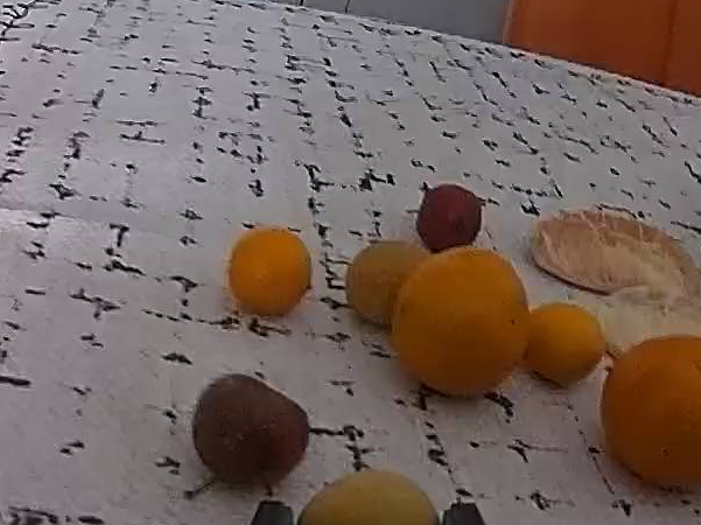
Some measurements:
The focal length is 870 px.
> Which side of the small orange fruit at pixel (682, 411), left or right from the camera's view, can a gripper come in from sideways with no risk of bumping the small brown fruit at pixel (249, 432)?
Right
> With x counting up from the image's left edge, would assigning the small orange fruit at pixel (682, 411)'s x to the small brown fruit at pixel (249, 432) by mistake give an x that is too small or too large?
Too large
